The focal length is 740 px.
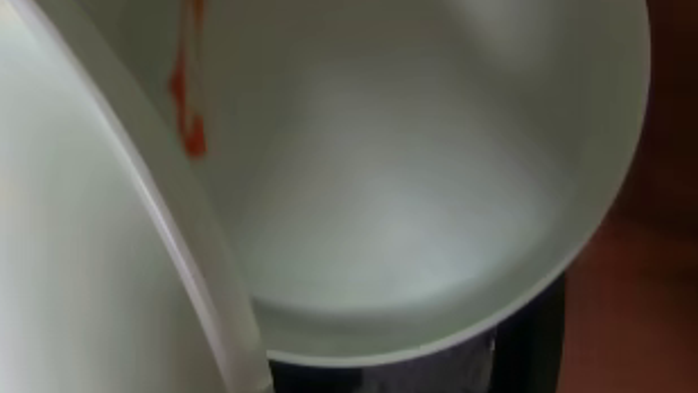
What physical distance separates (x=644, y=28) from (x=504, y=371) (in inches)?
4.67

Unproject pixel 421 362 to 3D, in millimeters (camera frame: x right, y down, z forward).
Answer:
(24, 57, 252)

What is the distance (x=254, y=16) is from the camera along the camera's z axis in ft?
0.86

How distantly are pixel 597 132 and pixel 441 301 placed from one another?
0.07m

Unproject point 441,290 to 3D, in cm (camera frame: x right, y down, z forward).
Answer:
(3.0, 3.1, 24.3)

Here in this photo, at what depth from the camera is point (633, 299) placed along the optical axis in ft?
0.86

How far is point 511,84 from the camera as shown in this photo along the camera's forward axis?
25.9 centimetres

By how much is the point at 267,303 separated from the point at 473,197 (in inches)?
3.05

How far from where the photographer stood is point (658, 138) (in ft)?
0.88

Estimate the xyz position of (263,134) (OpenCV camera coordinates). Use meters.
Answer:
(-0.031, -0.021, 0.257)

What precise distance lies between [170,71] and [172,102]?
0.037 ft

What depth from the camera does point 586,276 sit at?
0.26 metres

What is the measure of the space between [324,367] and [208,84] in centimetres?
10.6

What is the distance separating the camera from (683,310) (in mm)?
262

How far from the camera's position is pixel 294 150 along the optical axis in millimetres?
256

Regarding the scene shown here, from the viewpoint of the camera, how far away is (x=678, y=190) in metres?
0.27

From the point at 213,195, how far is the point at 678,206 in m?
0.16

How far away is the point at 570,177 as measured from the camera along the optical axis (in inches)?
9.71
